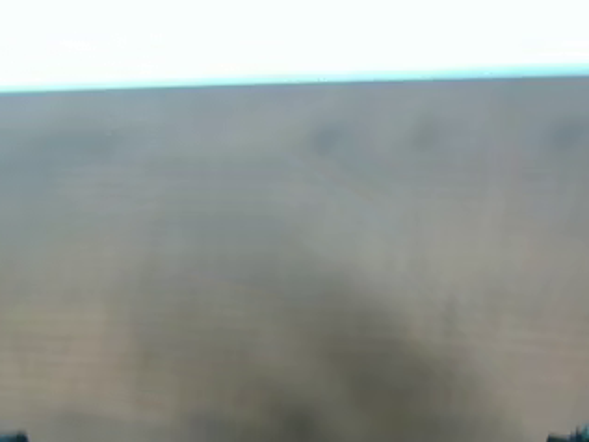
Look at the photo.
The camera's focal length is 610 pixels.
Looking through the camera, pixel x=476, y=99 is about 503 millimeters away.
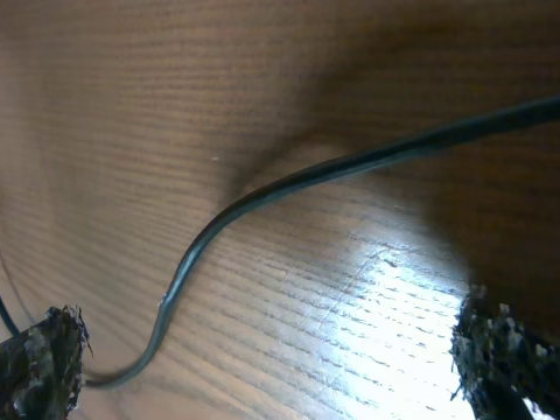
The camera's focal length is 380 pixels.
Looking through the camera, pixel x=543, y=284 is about 88 millimeters away.
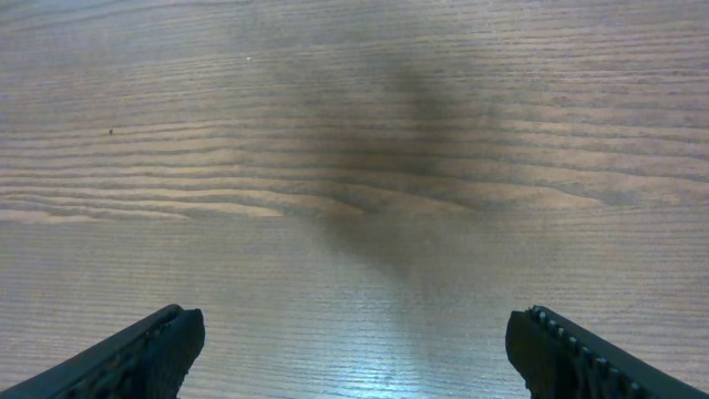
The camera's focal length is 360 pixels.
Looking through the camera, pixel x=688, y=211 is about 228 millimeters away.
